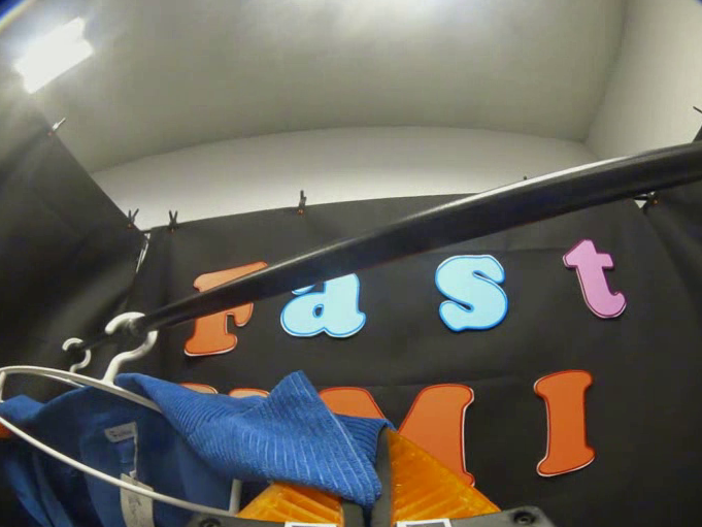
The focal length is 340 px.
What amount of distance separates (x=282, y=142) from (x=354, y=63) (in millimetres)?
855

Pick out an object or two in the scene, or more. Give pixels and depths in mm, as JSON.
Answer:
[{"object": "rail", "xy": [482, 208], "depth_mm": 127}]

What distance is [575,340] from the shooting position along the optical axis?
665 millimetres

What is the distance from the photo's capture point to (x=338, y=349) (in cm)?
78.0

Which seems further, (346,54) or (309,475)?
(346,54)

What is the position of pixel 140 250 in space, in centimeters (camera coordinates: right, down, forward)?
(-85.8, -7.8, 115.4)

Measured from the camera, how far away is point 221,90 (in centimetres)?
190.6

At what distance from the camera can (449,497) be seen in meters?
0.075

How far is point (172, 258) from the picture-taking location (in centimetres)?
110.4

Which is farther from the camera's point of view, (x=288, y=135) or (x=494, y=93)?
(x=288, y=135)

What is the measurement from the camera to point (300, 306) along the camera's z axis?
885 mm

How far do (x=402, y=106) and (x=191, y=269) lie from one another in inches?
72.71

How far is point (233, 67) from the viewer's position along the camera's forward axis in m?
1.732

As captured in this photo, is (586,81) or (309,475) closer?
(309,475)

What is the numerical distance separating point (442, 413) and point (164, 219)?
1.361 m

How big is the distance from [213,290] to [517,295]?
2.593 feet

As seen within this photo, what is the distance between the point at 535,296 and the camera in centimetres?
77.2

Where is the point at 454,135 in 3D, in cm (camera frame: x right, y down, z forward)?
(73.6, -106.8, 216.4)
